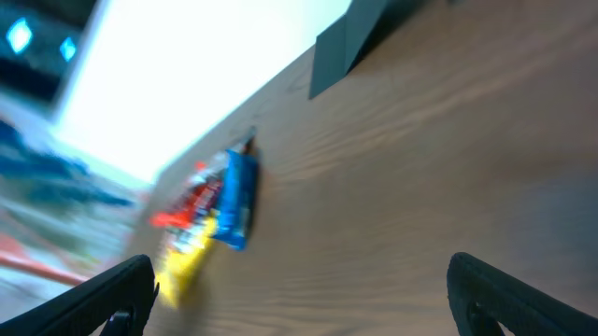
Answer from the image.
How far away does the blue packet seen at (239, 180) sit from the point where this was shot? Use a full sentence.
In camera coordinates, the blue packet seen at (239, 180) has a depth of 46.9 centimeters.
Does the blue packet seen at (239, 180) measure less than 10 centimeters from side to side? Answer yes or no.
Yes
